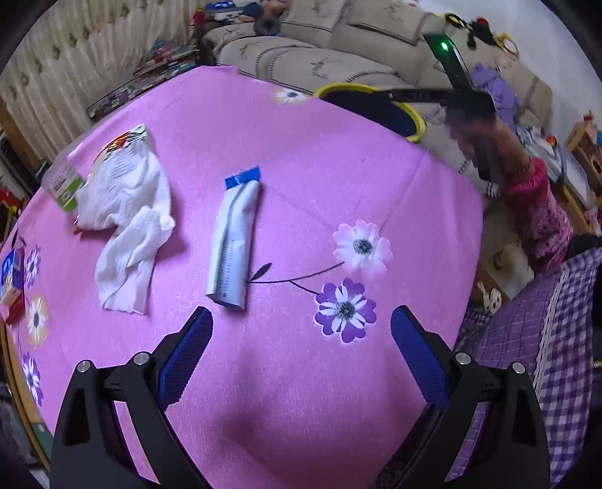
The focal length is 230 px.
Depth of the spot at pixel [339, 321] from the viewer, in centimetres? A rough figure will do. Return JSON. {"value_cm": 16}
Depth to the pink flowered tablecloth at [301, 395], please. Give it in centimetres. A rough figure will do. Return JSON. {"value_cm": 13}
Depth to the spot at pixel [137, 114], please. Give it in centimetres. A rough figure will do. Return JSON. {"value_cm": 26}
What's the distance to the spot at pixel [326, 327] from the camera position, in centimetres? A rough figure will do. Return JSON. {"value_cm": 16}
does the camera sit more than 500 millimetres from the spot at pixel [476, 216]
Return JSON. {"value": false}
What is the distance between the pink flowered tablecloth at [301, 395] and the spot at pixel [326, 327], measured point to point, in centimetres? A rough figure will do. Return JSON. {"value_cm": 5}
